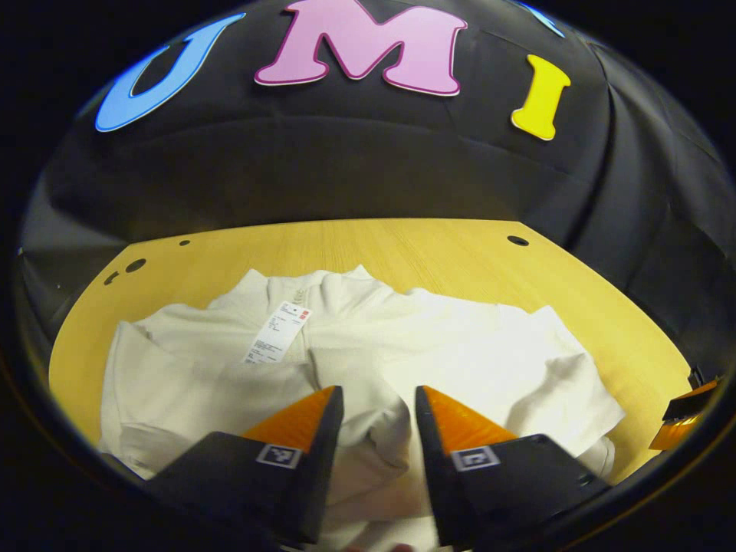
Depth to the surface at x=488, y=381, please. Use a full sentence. The estimated depth of the surface at x=488, y=381 from the camera is 17.5 centimetres.
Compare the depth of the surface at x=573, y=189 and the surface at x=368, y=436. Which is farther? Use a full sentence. Of the pair the surface at x=573, y=189 and the surface at x=368, y=436, the one farther out is the surface at x=573, y=189.
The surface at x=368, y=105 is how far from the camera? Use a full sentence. The range from the camera to the surface at x=368, y=105 is 32.3 centimetres.
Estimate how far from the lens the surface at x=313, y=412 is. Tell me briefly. The depth at the surface at x=313, y=412 is 10.0 centimetres.
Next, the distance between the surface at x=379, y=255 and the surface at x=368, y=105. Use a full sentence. The surface at x=379, y=255 and the surface at x=368, y=105 sit about 30.1 centimetres from each other.
